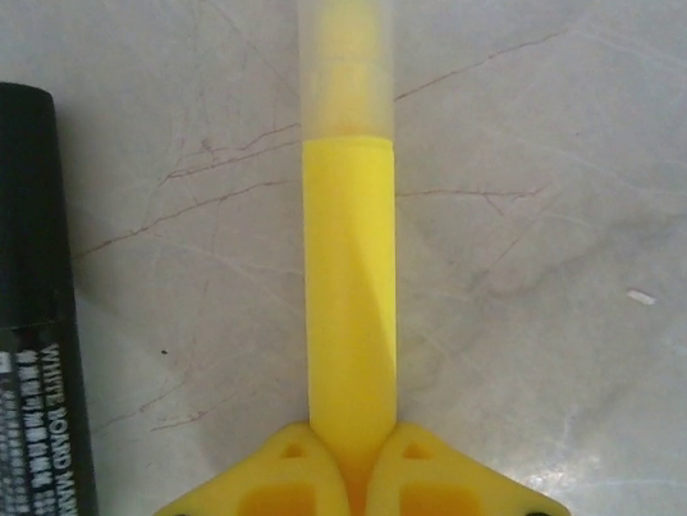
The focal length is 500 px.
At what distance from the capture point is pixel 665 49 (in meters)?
0.088

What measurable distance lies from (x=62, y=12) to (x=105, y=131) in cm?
2.1

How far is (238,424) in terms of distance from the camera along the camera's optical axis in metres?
0.096

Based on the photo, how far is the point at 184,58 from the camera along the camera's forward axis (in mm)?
89

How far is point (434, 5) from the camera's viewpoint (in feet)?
0.287

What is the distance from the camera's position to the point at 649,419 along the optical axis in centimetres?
9.5

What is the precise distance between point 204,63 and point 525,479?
99 mm

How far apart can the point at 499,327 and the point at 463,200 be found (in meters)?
0.025

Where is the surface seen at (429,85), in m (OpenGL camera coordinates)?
(0.015, 0.030, -0.089)

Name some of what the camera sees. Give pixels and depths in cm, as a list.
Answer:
- black whiteboard marker (23, 319): 8.0 cm
- yellow pen (352, 293): 8.0 cm

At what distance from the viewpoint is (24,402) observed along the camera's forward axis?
0.264 feet

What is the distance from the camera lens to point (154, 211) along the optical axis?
0.092 m

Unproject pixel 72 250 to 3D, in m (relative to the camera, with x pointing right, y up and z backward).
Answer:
(-0.050, 0.001, -0.093)

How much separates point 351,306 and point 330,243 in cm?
1.1

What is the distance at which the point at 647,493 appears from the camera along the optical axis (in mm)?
97
